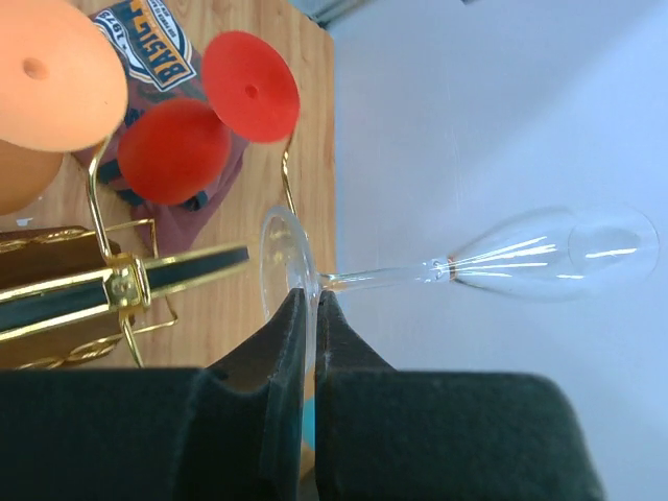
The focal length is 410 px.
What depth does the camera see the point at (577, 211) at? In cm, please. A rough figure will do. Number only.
52
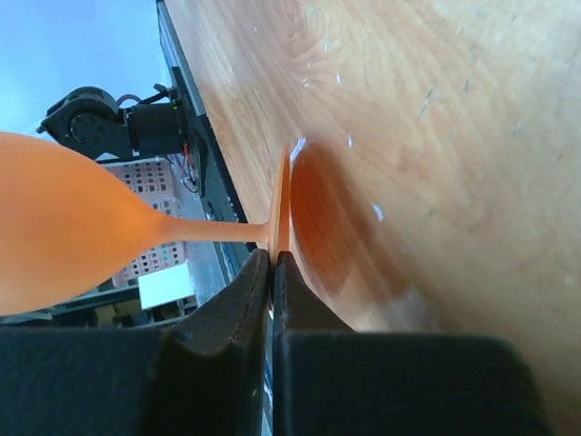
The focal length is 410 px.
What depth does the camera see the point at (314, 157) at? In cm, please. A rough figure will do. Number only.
17
